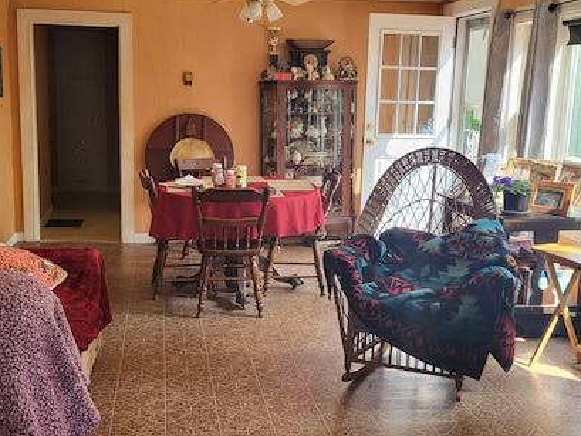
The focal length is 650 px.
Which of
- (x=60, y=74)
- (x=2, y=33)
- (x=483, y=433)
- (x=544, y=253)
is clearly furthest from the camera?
(x=60, y=74)

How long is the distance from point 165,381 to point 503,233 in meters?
1.91

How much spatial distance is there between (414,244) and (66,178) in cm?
625

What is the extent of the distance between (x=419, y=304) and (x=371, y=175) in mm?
3199

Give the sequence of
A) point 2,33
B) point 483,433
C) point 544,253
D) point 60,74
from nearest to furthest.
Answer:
point 483,433
point 544,253
point 2,33
point 60,74

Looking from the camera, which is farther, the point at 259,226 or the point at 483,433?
the point at 259,226

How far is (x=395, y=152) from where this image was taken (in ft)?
20.3

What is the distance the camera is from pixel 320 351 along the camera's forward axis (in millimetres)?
3734

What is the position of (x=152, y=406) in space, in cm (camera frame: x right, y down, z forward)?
(-64, 87, 304)

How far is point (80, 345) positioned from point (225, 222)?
4.38 feet

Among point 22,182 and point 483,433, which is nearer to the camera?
point 483,433

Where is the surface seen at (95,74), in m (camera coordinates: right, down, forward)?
(-2.58, -1.90, 8.49)

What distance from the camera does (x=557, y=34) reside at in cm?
456

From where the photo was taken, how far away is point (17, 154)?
588cm

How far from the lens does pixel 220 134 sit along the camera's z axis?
242 inches

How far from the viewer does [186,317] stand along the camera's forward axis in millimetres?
4201

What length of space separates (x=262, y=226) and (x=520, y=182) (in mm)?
1603

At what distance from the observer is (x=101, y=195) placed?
28.6 ft

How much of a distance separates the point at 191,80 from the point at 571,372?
406cm

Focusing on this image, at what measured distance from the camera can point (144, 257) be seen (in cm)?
564

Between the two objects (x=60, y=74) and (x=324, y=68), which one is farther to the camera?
(x=60, y=74)

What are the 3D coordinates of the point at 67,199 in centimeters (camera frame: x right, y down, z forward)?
(-288, -24, 835)

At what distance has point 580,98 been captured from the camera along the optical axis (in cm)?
460
